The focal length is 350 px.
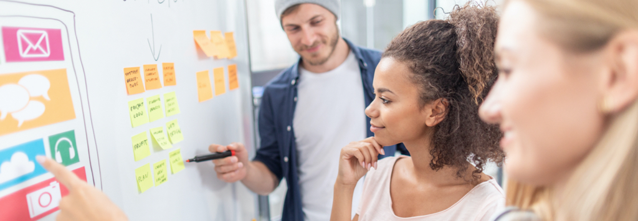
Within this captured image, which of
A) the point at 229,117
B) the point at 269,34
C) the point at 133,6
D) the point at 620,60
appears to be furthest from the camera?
the point at 269,34

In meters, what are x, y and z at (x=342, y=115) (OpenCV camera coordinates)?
(0.10, 0.02, 1.47)

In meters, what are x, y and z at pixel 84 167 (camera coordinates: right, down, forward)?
(-0.46, 0.11, 0.69)

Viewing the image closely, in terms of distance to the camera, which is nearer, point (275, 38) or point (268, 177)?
point (268, 177)

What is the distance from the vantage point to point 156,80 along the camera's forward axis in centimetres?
90

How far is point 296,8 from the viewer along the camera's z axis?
4.55 feet

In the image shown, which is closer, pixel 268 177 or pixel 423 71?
pixel 423 71

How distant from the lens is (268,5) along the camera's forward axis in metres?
2.14

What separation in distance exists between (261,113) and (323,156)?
0.35 metres

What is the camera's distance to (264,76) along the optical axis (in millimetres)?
2141

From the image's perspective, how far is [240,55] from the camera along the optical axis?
4.64ft

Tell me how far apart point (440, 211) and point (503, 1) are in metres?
0.60

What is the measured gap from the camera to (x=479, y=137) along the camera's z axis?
91cm

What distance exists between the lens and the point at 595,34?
1.25 feet

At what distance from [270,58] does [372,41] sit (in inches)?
50.8

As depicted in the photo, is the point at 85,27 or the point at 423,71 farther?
the point at 423,71

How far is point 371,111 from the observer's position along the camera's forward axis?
97 cm

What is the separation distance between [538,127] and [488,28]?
53cm

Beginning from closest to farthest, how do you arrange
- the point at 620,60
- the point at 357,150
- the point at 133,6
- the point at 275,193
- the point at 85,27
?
the point at 620,60 < the point at 85,27 < the point at 133,6 < the point at 357,150 < the point at 275,193

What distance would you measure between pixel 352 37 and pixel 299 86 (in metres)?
1.58

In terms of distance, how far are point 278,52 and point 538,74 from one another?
1977 millimetres

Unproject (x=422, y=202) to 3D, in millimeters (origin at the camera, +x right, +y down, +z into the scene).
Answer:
(287, 255, 978)

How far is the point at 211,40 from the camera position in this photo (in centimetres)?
119
